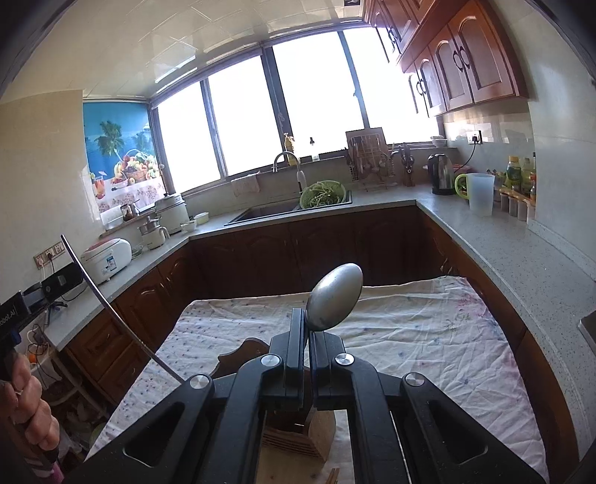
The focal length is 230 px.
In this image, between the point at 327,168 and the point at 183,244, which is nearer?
the point at 183,244

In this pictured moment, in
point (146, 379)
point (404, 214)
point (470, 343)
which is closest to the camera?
point (470, 343)

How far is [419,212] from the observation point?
1.00m

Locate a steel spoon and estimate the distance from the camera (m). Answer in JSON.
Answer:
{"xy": [334, 298], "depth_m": 0.095}

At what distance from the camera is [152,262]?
1009mm

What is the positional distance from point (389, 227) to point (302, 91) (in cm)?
116.5

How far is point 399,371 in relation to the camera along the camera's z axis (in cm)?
30.5

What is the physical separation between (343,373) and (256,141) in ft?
5.84

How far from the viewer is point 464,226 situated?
1.980ft

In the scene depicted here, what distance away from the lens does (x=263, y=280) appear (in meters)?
1.40

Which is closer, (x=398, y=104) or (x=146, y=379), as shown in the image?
(x=146, y=379)

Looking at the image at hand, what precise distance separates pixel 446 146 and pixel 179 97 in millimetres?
2197

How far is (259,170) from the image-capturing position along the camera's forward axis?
1600mm

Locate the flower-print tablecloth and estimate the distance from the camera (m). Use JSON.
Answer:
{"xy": [428, 335], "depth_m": 0.351}

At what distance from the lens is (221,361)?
9.63 inches

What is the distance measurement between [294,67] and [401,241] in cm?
145.0

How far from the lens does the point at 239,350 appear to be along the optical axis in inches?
8.79

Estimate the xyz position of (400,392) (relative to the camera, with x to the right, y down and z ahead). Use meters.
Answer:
(0.034, 0.047, 0.063)

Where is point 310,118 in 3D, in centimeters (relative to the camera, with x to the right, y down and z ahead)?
(5.7, -98.9, 144.7)
